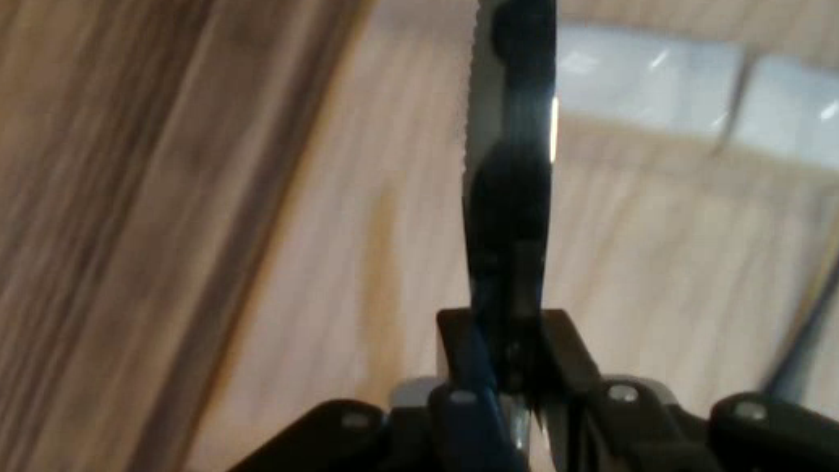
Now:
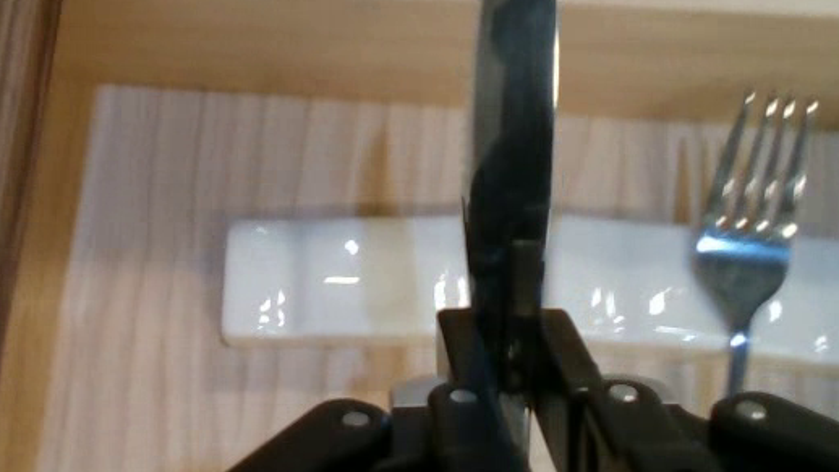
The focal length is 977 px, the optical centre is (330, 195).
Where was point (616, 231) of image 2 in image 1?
[812, 71]
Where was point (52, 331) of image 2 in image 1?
[345, 71]
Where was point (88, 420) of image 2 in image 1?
[359, 138]
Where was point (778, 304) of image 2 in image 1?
out of view
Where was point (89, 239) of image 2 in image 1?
[385, 9]
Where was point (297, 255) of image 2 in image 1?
hidden
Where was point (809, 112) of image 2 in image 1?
out of view
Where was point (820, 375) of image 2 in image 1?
out of view
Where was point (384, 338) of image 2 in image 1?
[602, 118]
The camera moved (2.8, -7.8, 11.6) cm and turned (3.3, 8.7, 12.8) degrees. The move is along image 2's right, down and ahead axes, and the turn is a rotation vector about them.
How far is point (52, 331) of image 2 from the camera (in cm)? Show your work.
Same point in image 1: (345, 71)
Lens distortion: small
Corrected for the turn = (345, 71) rotated by (-3.3, -8.7, -12.8) degrees = (175, 143)
Shift in y = 143 - 331 = -188 px
Pixels from centre = 143 - 195 = -52 px
Depth = (focal length × move down - pixels from centre × move ahead) / shift = (977 × (-7.8) - (-52) × 11.6) / (-188) = (-7620.6 - (-603.2)) / (-188) = -7017.4 / (-188) = 37.3 cm
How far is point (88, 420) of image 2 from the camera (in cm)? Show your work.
Same point in image 1: (359, 138)
Lens distortion: small
Corrected for the turn = (359, 138) rotated by (-3.3, -8.7, -12.8) degrees = (204, 205)
Shift in y = 205 - 420 = -215 px
Pixels from centre = 205 - 195 = 10 px
Depth = (focal length × move down - pixels from centre × move ahead) / shift = (977 × (-7.8) - 10 × 11.6) / (-215) = (-7620.6 - 116) / (-215) = -7736.6 / (-215) = 36.0 cm
